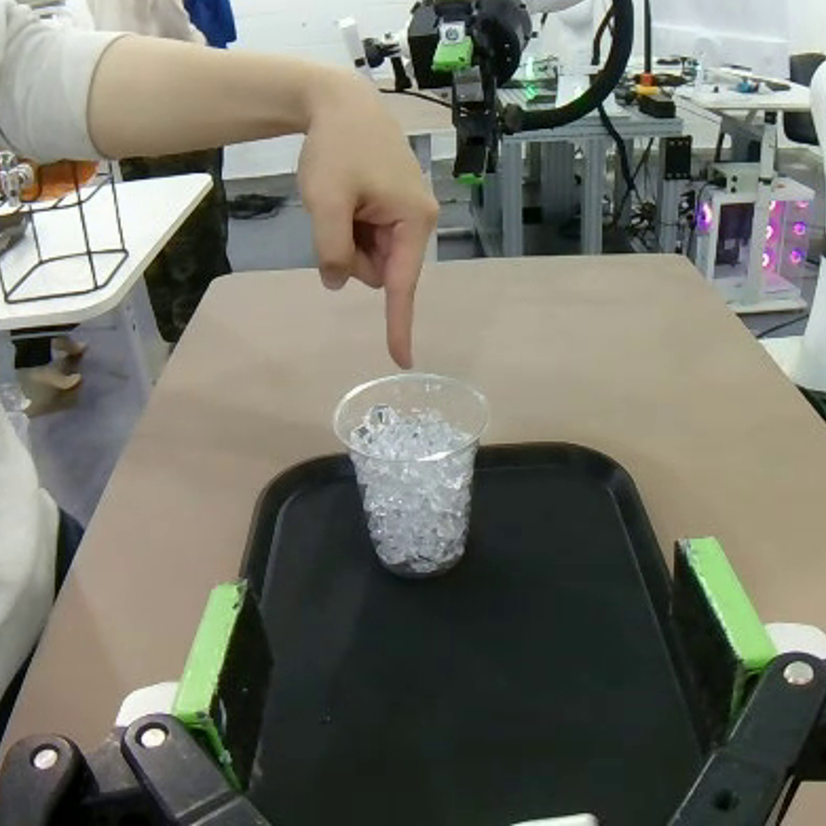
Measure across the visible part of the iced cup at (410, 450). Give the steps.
Real size ≈ 12.6 cm
Opposite edges: (410, 374), (410, 575)
Apparent size = 575 - 374 = 201 px
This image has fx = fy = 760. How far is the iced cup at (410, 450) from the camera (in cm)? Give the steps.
Depth = focal length * real size / apparent size = 760 * 12.6 / 201 = 47.6 cm
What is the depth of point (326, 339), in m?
0.754
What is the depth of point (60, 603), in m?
0.435
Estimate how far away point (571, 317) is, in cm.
78.9
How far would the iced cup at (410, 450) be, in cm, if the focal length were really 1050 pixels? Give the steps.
Depth = focal length * real size / apparent size = 1050 * 12.6 / 201 = 65.8 cm
